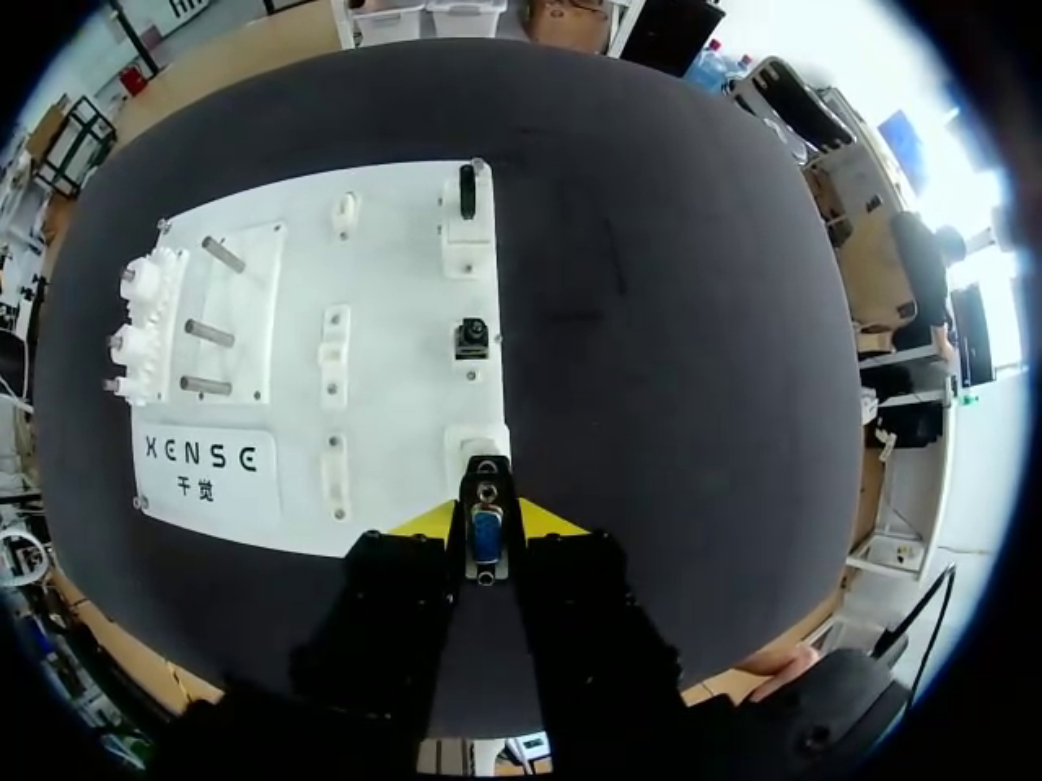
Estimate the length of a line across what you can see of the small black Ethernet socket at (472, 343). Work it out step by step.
True size: about 2.0 cm
Edges: (472, 318), (472, 358)
Size in pixels = 358 - 318 = 40 px
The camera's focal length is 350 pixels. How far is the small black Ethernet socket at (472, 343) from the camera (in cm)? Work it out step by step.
Distance = focal length * true size / size in pixels = 350 * 2.0 / 40 = 17.5 cm
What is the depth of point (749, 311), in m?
0.229
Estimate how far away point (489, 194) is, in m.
0.179
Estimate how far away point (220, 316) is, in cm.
16.5
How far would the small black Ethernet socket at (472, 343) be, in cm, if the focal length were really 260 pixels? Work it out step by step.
Distance = focal length * true size / size in pixels = 260 * 2.0 / 40 = 13.0 cm
